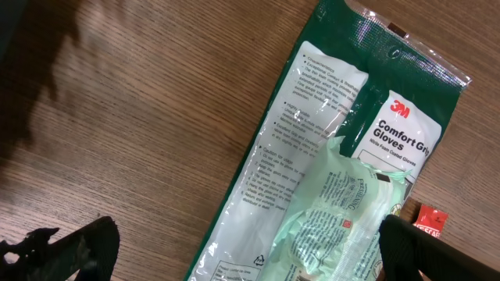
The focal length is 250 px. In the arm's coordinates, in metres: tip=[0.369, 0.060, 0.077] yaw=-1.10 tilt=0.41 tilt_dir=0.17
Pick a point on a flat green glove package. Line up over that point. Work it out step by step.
Flat green glove package: pixel (313, 156)
Going straight down, the gripper lands at: (234, 180)
Error right in the image ≈ 0.057 m
Error up in the image ≈ 0.017 m
Image right, in the arm's axes = (cos(yaw), sin(yaw)) = (cos(-1.10), sin(-1.10)) = (0.454, -0.891)
Image up, in the arm's axes = (-sin(yaw), cos(yaw)) = (0.891, 0.454)
Move = error right × image right + error up × image up = 0.057 × (0.454, -0.891) + 0.017 × (0.891, 0.454) = (0.041, -0.043) m
New position = tip + move = (0.369, 0.060) + (0.041, -0.043) = (0.410, 0.017) m
Length of the move = √(0.041² + (-0.043)²) = 0.059 m
Already lined up (within 0.02 m)? 0.059 ≥ 0.02, so no
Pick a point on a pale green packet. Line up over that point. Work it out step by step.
Pale green packet: pixel (336, 204)
Going straight down, the gripper lands at: (234, 180)
Error right in the image ≈ 0.059 m
Error up in the image ≈ -0.008 m
Image right, in the arm's axes = (cos(yaw), sin(yaw)) = (cos(-1.10), sin(-1.10)) = (0.454, -0.891)
Image up, in the arm's axes = (-sin(yaw), cos(yaw)) = (0.891, 0.454)
Move = error right × image right + error up × image up = 0.059 × (0.454, -0.891) + (-0.008) × (0.891, 0.454) = (0.020, -0.056) m
New position = tip + move = (0.369, 0.060) + (0.020, -0.056) = (0.389, 0.004) m
Length of the move = √(0.020² + (-0.056)²) = 0.059 m
Already lined up (within 0.02 m)? 0.059 ≥ 0.02, so no
